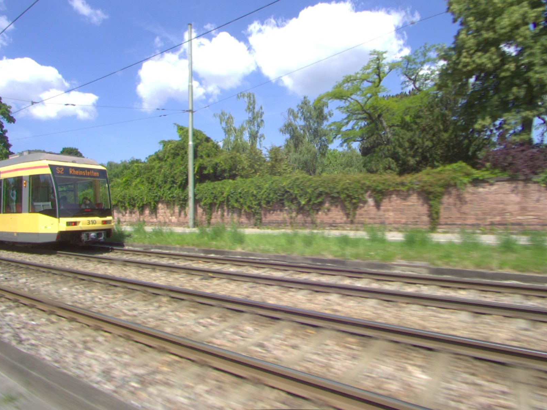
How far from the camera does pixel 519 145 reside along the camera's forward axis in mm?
12409

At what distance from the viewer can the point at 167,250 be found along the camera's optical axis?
11939mm

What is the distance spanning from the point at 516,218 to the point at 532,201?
76 cm

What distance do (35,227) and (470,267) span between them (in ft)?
43.0

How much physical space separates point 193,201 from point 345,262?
13.9 metres

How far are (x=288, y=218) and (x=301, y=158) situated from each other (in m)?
20.1

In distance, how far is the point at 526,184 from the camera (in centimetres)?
1200

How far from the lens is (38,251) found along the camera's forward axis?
496 inches

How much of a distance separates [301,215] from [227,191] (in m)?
4.57

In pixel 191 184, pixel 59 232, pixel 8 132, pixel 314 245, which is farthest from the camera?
pixel 8 132

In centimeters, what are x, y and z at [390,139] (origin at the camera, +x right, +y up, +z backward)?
(882, 471, -2493)

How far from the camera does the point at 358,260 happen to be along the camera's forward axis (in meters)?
8.06

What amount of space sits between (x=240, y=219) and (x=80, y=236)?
8598 mm

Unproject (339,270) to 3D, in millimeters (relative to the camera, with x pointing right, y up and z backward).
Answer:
(1448, -1374, -7297)

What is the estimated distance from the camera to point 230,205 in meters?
19.1

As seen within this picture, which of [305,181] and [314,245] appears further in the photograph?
[305,181]

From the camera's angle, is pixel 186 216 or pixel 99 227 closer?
pixel 99 227

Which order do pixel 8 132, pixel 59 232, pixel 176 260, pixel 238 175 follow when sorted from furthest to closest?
pixel 8 132, pixel 238 175, pixel 59 232, pixel 176 260

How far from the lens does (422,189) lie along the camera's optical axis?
544 inches

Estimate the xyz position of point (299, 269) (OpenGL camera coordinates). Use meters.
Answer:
(0.62, -1.47, -7.94)

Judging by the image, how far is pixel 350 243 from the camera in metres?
9.71

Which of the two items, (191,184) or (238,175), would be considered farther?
(238,175)

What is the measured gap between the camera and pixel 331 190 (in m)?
15.9
